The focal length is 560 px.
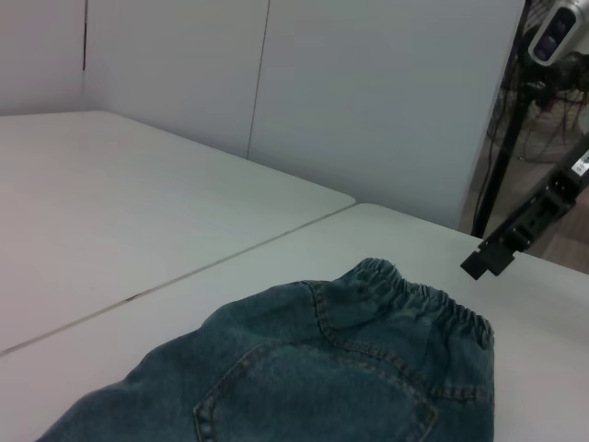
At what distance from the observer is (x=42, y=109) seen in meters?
1.023

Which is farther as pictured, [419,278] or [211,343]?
[419,278]

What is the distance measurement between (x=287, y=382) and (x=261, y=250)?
26.0cm

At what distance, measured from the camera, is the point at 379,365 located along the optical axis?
0.418m

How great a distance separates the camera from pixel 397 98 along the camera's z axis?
848mm

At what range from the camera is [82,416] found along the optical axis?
12.72 inches

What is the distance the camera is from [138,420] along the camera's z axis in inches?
12.97

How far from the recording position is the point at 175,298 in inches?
19.41

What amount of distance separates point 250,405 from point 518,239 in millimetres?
309

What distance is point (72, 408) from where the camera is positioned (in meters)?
0.335

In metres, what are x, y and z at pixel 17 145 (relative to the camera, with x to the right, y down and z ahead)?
(-0.397, -0.115, 0.830)

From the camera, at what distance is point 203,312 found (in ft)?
1.573

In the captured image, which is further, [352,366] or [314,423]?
[352,366]

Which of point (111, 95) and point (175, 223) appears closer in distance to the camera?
point (175, 223)

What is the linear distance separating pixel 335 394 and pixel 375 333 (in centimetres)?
8.7

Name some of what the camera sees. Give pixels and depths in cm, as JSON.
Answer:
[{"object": "shorts", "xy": [322, 368], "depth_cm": 39.9}]

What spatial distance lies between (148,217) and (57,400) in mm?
323

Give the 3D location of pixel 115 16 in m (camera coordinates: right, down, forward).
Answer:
(-0.315, -0.379, 1.030)
